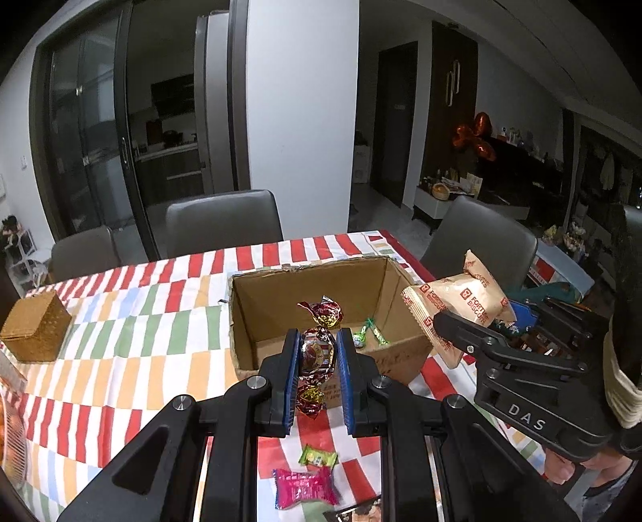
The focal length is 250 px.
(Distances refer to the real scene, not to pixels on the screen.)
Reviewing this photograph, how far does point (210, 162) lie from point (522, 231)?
5.376ft

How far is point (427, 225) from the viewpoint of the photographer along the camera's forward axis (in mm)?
2483

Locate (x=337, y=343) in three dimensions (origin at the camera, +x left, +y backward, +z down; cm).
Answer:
(-0.9, -11.3, 3.3)

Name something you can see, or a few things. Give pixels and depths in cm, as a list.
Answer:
- foil-wrapped candy (316, 355): 10.8 cm
- cardboard box (309, 281): 34.5 cm

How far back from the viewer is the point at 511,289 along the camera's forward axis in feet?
1.97

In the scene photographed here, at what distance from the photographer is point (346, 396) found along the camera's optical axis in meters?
0.07

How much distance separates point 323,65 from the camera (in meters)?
0.95

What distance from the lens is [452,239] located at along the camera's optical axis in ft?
2.60

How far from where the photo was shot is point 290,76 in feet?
3.14

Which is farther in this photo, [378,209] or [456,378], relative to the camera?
[378,209]

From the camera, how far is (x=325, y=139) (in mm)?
1223

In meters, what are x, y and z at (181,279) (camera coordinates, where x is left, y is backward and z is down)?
(0.333, -0.538, 0.014)

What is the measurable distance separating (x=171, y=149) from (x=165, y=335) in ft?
10.37

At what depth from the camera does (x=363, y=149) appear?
3.19 m

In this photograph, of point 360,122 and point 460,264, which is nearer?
point 460,264

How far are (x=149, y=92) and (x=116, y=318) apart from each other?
352.0 cm

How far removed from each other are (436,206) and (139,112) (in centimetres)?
398.6

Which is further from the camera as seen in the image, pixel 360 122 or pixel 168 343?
pixel 360 122
